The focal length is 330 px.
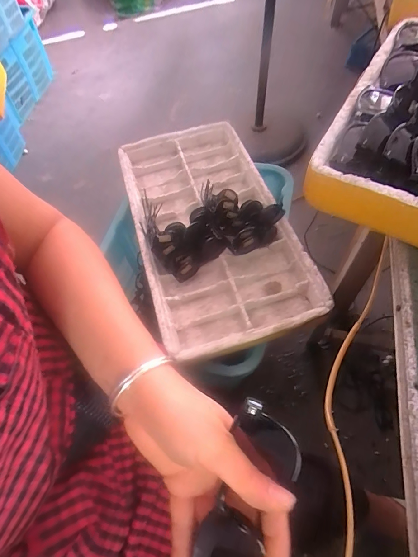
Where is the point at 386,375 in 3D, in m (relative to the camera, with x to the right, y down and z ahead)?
(0.529, 0.290, 0.980)

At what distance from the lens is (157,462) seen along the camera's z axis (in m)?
0.25

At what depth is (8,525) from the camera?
0.732 feet

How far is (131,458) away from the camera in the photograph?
0.37 meters

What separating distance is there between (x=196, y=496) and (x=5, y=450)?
13.6 cm

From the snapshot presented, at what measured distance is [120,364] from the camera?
248 millimetres

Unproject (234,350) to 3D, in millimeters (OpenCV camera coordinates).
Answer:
(54, 152, 694)

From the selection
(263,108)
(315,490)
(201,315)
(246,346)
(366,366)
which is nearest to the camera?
(315,490)

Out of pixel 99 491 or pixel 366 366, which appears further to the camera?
pixel 366 366

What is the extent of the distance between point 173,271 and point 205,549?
0.57 metres

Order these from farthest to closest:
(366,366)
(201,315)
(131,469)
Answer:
(366,366), (201,315), (131,469)

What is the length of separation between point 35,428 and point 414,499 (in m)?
0.29

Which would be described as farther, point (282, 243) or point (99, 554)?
point (282, 243)

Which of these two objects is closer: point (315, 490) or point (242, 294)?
point (315, 490)

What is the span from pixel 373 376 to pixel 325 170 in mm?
852

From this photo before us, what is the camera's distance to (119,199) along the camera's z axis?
197.7cm

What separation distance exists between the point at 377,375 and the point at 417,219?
31.99 inches

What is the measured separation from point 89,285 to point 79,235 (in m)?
0.07

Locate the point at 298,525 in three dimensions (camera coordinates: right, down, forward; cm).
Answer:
(12.9, 35.5, 47.1)

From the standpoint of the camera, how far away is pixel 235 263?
85.0 cm

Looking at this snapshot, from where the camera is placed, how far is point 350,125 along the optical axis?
372mm

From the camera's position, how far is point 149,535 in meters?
0.37

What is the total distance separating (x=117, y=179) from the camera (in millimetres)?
1932
